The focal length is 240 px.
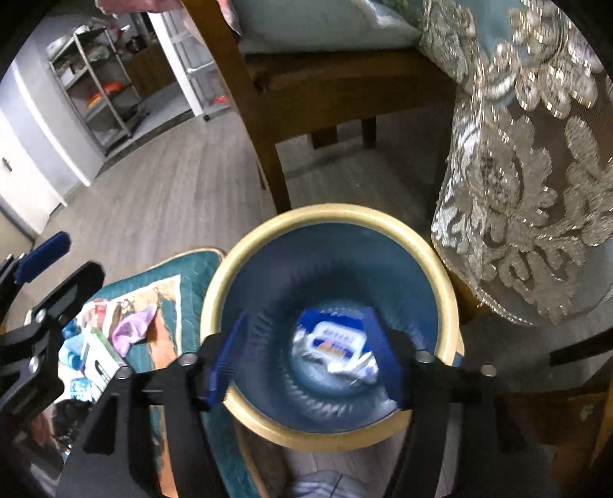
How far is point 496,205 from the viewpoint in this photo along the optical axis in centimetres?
10.1

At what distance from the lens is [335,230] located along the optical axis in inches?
11.37

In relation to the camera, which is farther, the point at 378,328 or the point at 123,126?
the point at 123,126

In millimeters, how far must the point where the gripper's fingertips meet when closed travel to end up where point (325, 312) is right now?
265

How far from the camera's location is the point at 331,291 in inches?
15.60

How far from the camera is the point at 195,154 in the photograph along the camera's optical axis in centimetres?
92.9

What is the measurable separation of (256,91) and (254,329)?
294 millimetres

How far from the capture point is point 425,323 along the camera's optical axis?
230mm

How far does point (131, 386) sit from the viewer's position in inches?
2.11

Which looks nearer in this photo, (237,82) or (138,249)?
(237,82)

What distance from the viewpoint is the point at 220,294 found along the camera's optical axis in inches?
9.72

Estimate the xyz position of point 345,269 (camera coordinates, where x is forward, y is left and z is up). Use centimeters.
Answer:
(35.9, -5.7, -2.6)

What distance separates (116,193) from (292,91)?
131.1cm

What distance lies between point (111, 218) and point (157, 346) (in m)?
1.009

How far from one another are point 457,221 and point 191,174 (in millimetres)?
957

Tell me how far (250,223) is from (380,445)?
63.1 centimetres

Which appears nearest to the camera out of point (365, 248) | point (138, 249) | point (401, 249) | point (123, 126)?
point (401, 249)

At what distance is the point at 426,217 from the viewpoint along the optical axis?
56.0cm

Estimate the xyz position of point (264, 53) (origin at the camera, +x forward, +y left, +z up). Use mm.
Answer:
(214, 54, 250)

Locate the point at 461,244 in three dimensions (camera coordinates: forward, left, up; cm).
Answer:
(15.7, -12.1, 0.7)

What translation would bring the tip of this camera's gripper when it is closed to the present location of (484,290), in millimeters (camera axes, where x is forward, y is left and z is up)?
(14, -136, 8)

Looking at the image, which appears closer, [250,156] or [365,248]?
[365,248]

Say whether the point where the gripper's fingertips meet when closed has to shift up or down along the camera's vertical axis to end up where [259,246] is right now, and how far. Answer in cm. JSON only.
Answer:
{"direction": "up", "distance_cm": 4.4}

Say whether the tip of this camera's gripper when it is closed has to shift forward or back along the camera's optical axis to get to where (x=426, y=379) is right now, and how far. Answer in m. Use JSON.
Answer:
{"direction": "back", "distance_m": 0.068}

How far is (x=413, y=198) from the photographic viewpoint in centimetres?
59.7

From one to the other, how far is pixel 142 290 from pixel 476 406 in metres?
0.401

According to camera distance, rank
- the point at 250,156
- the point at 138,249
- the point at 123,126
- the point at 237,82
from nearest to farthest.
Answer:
1. the point at 237,82
2. the point at 138,249
3. the point at 250,156
4. the point at 123,126
